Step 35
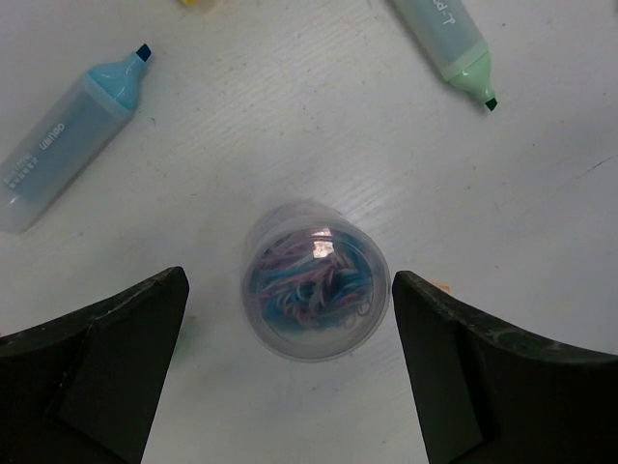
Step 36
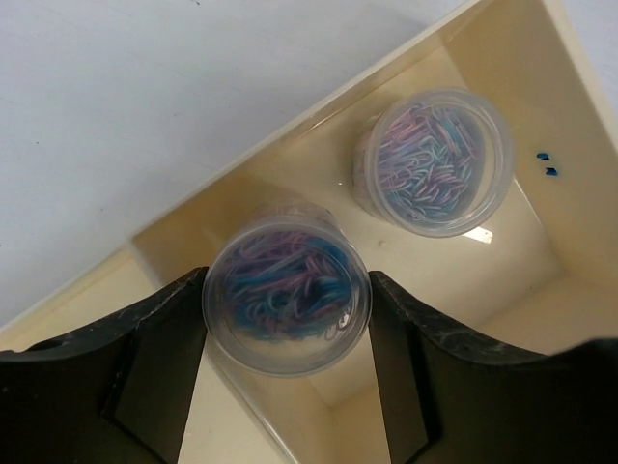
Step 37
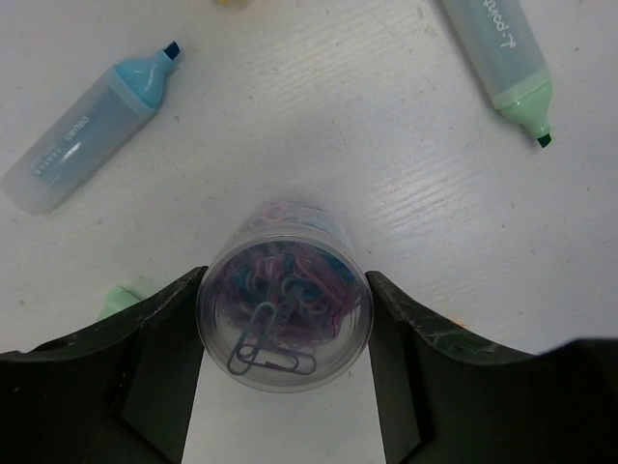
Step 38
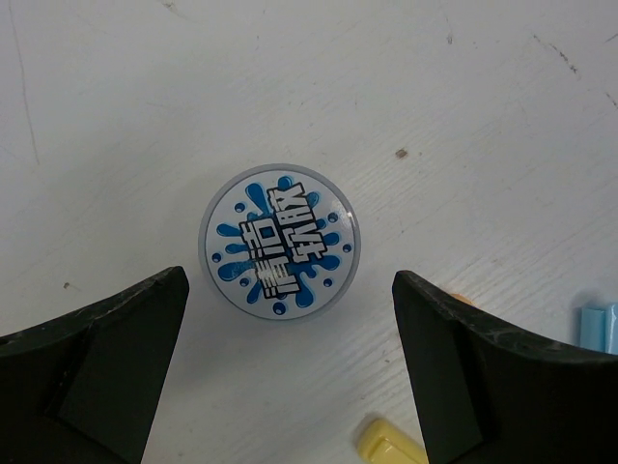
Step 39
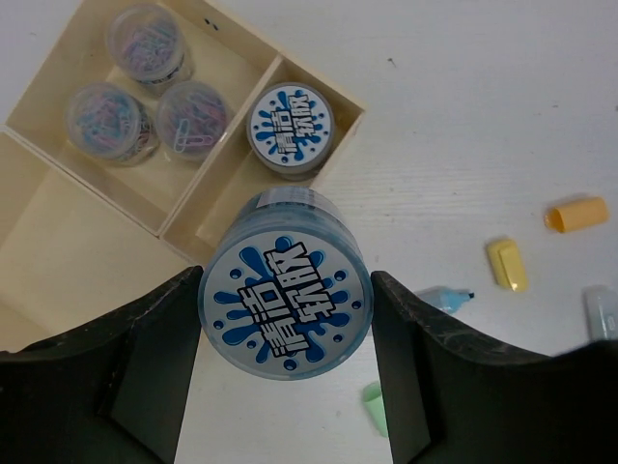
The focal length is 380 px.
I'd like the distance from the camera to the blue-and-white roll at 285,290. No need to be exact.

5 inches

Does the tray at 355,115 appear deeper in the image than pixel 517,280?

Nope

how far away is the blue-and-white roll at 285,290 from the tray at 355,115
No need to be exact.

7 inches

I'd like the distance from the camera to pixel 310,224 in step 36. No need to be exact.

5 inches

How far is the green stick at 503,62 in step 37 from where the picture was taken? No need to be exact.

6 inches

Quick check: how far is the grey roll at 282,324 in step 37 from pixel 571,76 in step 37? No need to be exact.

6 inches

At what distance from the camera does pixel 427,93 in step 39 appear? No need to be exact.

13 inches

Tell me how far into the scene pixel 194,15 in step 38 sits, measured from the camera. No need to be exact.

9 inches

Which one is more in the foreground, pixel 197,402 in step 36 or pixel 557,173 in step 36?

Pixel 557,173 in step 36

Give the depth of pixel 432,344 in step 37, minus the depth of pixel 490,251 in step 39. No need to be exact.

-10 inches

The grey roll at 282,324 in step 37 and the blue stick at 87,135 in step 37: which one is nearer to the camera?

The grey roll

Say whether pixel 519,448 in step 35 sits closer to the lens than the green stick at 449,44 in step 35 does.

Yep

